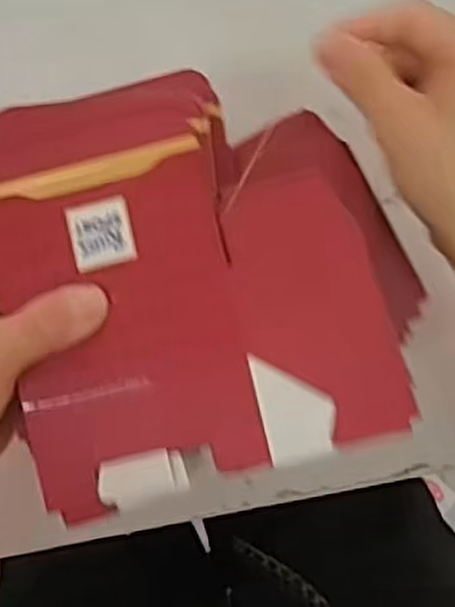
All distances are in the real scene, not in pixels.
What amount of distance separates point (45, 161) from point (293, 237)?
109mm

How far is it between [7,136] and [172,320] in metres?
0.106

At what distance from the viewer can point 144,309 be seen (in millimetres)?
314

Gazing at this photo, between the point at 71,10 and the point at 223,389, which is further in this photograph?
the point at 71,10

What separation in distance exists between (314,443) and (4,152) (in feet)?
0.571

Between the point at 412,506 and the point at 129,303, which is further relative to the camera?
the point at 412,506

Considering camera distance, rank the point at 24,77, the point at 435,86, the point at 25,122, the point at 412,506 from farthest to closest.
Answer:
the point at 412,506 → the point at 24,77 → the point at 25,122 → the point at 435,86

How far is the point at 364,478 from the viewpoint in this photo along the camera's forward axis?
408 mm

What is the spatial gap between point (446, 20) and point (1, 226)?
0.652 feet

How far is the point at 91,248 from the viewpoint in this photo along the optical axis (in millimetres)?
314

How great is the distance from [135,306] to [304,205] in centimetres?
8.0

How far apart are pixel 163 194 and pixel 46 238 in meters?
0.051

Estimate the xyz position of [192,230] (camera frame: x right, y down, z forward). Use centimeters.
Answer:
(-1.4, -3.1, 31.2)

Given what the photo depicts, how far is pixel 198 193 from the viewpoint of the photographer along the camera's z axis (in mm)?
311

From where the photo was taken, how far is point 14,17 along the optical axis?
0.460 m

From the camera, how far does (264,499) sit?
0.411 m

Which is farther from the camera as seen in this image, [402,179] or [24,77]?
[24,77]

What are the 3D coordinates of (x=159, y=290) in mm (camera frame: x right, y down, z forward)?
(-28, -6, 314)

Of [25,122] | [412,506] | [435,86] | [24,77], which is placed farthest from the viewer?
[412,506]

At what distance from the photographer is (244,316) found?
1.022ft

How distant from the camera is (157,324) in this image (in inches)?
12.36

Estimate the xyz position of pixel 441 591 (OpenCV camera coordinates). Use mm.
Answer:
(149, 196, 564)

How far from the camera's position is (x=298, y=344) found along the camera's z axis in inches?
12.17
